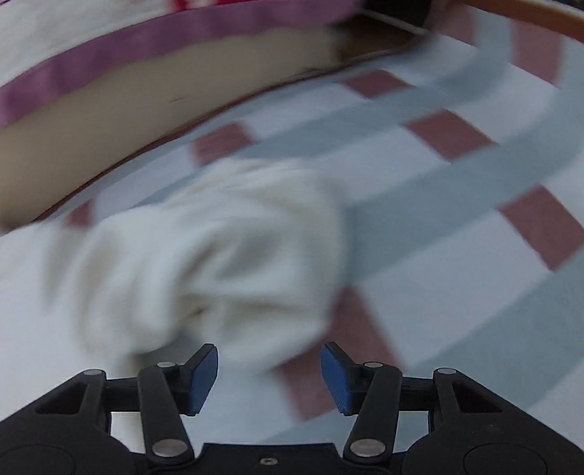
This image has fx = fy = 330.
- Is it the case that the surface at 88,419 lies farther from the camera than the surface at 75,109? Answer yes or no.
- no
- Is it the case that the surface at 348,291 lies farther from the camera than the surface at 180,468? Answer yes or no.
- yes
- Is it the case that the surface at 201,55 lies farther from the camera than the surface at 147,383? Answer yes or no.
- yes
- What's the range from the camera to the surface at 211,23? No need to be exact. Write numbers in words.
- thirty-five centimetres
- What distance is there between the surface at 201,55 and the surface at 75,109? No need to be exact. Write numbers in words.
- eighteen centimetres
